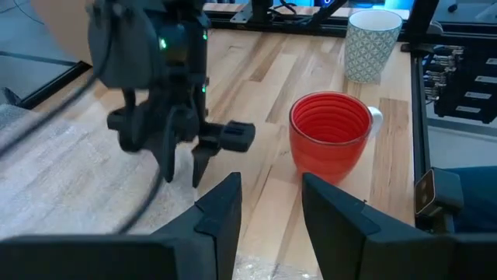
Input: Would advancing the gripper 15 centimeters along its pointing direction carry the fingertips beyond the point level with the patterned cup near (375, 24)? Return a boolean.
Output: false
Input: From the camera's view, is the patterned cup positioned to the right of the gripper? Return a boolean.
Output: true
Input: Compared to the patterned cup, is the red mug down or up on screen?
Output: down
Input: Moving the gripper left: does that take it toward the red mug? Return a boolean.
Output: false
